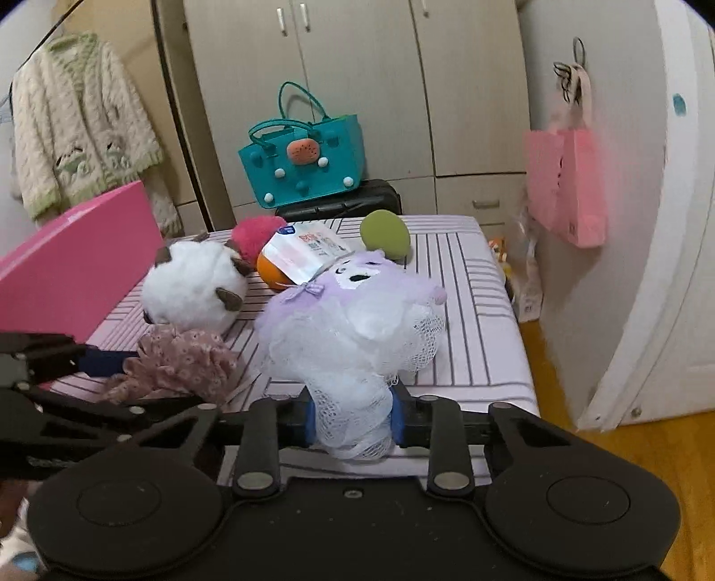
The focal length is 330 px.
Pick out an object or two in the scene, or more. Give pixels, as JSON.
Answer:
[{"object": "white mesh puff", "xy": [358, 349]}]

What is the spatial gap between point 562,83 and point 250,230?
0.763 metres

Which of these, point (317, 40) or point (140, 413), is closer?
point (140, 413)

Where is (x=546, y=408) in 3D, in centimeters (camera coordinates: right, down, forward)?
(56.8, 29.5, 82.8)

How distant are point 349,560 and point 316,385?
78 millimetres

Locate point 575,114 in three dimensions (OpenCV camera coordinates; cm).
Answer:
(50.7, -44.1, 53.2)

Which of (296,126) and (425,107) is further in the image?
(425,107)

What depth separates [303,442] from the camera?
9.7 centimetres

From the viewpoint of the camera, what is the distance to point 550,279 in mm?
900

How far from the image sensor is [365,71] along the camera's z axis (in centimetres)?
79.0

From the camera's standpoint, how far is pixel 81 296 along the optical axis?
24.7cm

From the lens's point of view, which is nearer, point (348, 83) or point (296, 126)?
point (296, 126)

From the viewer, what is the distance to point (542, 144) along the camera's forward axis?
2.178 ft

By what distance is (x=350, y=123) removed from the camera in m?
0.785

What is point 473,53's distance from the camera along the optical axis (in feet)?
2.383

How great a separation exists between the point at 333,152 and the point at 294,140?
10.3 cm

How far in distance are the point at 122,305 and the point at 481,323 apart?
34.5cm

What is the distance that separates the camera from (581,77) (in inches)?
18.10
